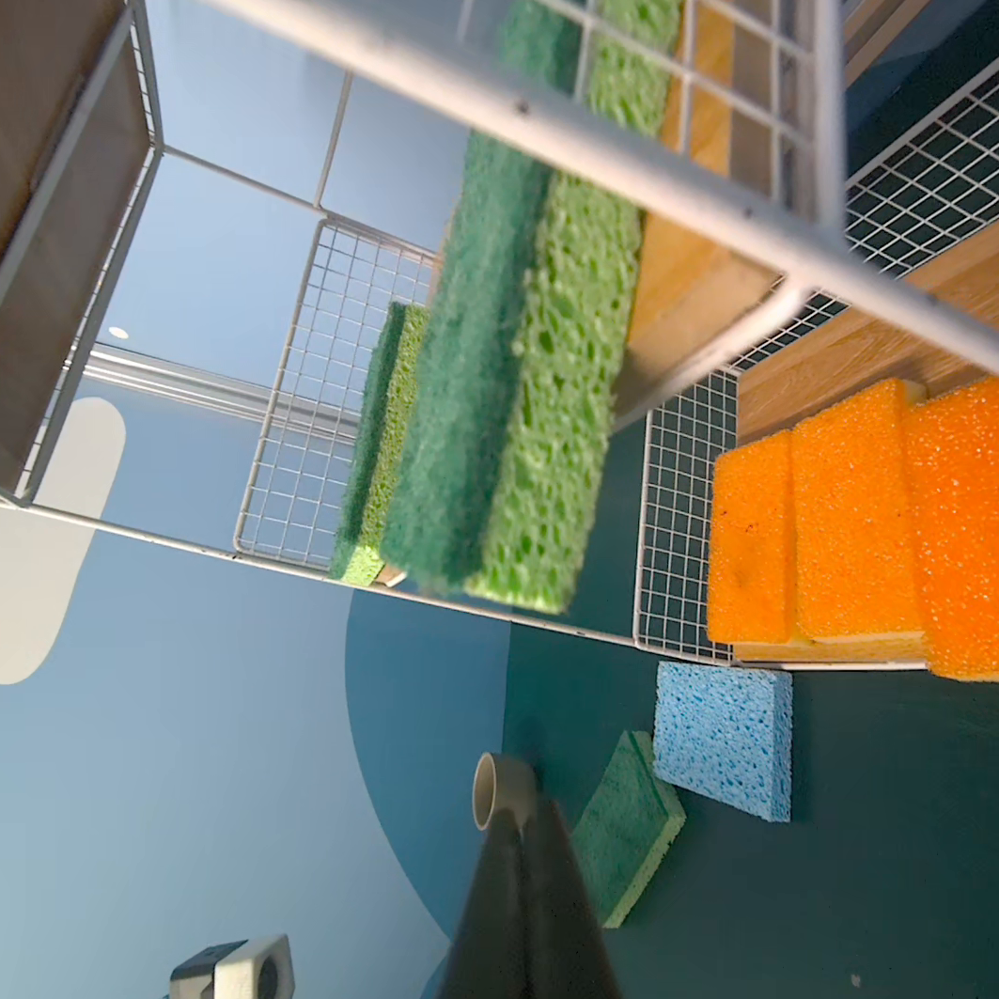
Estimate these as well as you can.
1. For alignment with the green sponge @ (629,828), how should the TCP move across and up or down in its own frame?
8.7cm to the right, 32.5cm down
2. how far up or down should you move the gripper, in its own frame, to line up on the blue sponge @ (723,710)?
20.8cm down
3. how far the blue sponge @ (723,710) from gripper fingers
34.4cm
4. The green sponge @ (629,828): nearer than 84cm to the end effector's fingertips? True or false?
True
